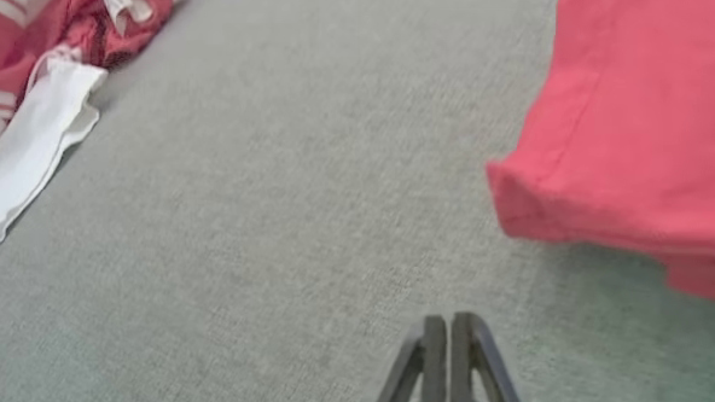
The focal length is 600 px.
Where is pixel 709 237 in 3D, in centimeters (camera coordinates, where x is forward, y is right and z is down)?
(9.5, 6.0, 0.6)

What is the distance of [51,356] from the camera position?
0.254 m

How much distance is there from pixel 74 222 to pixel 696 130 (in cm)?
29.1

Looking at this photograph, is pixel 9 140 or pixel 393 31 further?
pixel 9 140

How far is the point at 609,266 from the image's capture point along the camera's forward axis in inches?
5.71

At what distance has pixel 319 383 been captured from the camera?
0.170 m

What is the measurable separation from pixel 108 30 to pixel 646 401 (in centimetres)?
45.5

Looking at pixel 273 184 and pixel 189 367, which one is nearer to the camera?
pixel 189 367

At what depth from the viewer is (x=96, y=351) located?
23.8 cm

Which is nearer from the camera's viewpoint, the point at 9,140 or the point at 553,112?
the point at 553,112

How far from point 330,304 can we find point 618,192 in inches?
3.95

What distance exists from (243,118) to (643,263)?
8.22 inches

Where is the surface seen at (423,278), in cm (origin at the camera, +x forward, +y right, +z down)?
(17.5, 1.9, 2.3)

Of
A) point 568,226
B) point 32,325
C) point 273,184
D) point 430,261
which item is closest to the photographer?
point 568,226

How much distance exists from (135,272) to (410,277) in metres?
0.134

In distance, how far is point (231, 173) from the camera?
270 millimetres

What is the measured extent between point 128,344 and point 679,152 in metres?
0.199

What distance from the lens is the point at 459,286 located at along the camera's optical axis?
0.542ft

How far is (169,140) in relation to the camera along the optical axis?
1.064 feet

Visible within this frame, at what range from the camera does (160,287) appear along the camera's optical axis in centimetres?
24.2

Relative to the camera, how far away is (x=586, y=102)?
0.469 feet

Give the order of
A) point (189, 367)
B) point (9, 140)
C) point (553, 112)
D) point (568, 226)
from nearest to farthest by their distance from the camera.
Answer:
point (568, 226)
point (553, 112)
point (189, 367)
point (9, 140)

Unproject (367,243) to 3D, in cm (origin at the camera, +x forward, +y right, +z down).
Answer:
(19.6, 0.3, 1.4)
